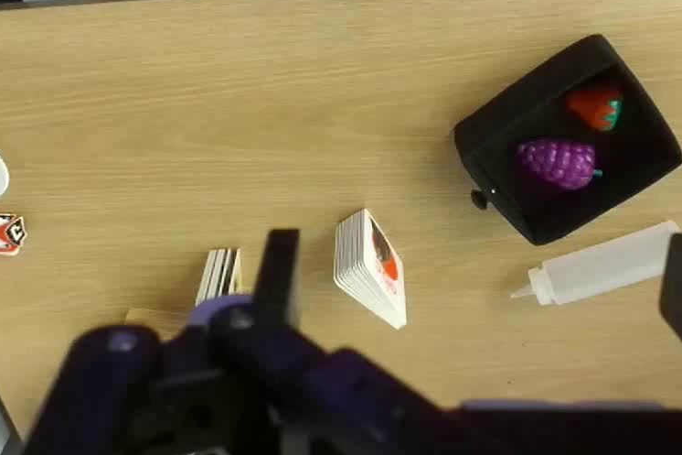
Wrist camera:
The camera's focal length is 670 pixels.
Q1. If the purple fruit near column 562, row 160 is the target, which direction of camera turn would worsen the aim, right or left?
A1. Left

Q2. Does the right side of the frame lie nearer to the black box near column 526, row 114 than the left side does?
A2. Yes

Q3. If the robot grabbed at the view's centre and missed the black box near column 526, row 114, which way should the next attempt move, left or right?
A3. Right

